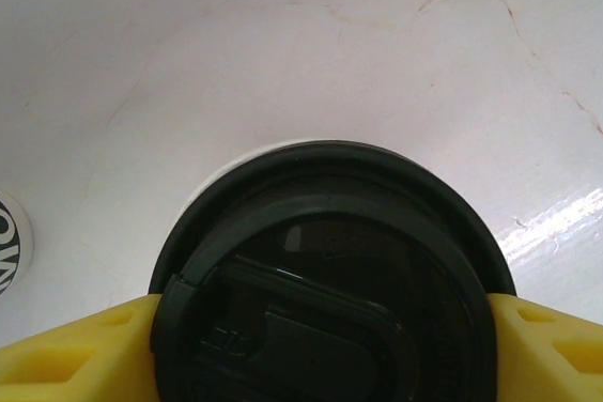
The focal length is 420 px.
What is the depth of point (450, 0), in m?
0.205
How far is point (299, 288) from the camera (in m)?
0.084
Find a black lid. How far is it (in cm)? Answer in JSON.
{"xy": [327, 274], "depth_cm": 8.6}
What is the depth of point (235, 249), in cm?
8.3
